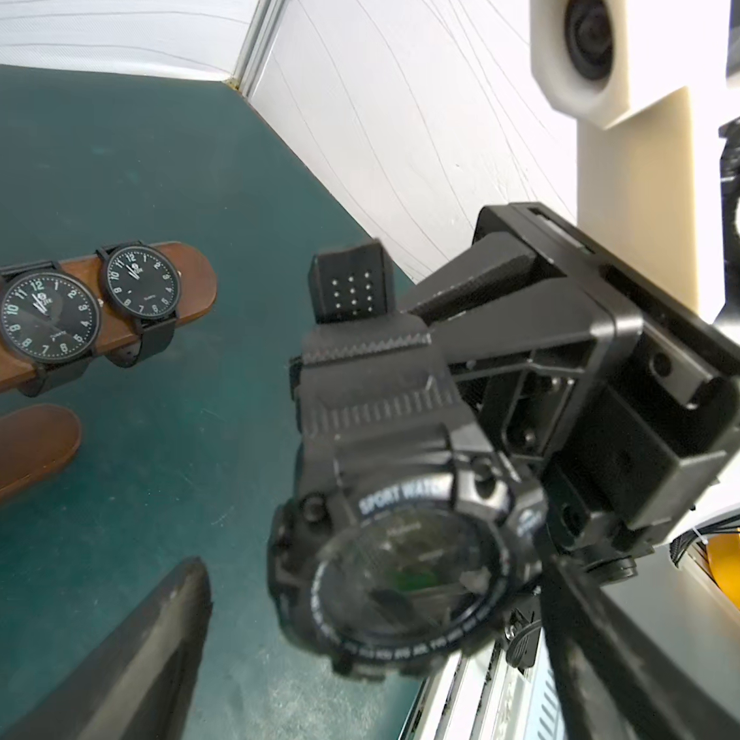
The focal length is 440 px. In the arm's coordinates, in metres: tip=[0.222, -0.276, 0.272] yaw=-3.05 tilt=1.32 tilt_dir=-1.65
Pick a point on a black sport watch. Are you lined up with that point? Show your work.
Black sport watch: at (402, 569)
Where the gripper would land if lowered straight down: (376, 584)
Offset right in the image ≈ -0.006 m (as if seen from straight overhead; perspective puts the point's pixel right of the landing spot)
Offset up in the image ≈ -0.004 m
Image right, in the arm's axes = (cos(yaw), sin(yaw)) = (cos(-3.05), sin(-3.05)) = (-0.996, -0.091)
Image up, in the arm's axes = (-sin(yaw), cos(yaw)) = (0.091, -0.996)
Move = offset right * image right + offset up * image up = -0.006 * (-0.996, -0.091) + (-0.004) * (0.091, -0.996) = (0.006, 0.005) m
New position = tip + move = (0.222, -0.276) + (0.006, 0.005) = (0.228, -0.271) m
Distance to move = sqrt(0.006^2 + 0.005^2) = 0.008 m
Lined up (within 0.02 m)? 0.008 < 0.02, so yes
